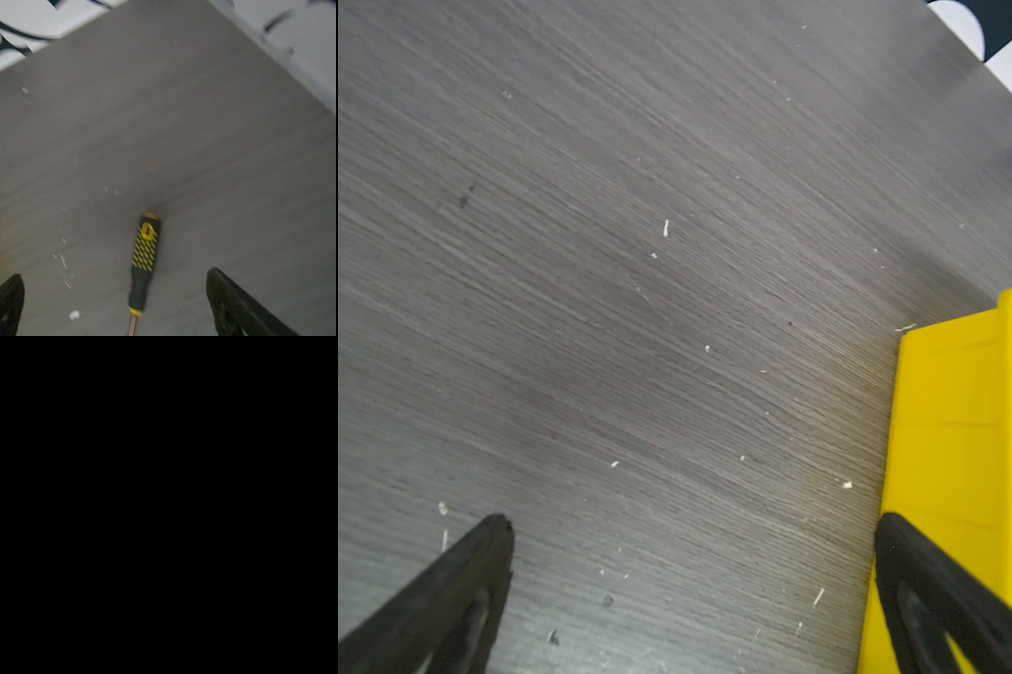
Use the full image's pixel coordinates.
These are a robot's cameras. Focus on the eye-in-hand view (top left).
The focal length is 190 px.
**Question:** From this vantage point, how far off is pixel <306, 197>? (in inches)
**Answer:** 9.8 inches

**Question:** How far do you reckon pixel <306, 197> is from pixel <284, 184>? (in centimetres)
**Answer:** 2.2 centimetres

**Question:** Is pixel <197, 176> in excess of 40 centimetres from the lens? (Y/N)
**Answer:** N

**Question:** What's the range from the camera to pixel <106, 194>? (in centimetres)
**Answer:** 25.2 centimetres

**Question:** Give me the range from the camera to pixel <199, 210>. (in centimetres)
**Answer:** 24.4 centimetres

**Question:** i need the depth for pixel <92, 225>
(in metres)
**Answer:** 0.238 metres

